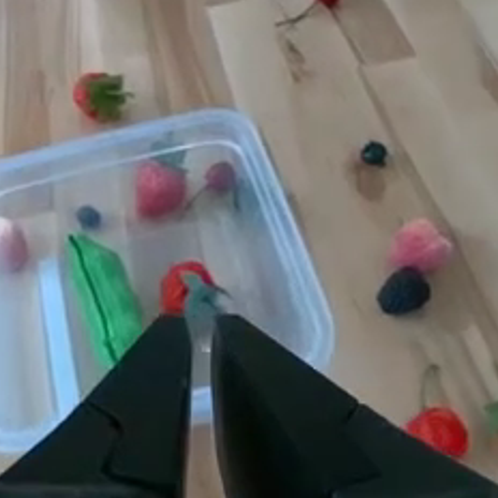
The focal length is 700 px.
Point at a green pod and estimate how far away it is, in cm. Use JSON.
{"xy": [101, 286], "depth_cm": 39.9}
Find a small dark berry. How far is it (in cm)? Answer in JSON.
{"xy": [406, 290], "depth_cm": 37.0}
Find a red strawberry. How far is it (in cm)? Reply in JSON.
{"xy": [157, 181], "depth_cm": 45.1}
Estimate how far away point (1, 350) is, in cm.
40.1
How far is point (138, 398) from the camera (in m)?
0.08
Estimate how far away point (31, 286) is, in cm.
42.8
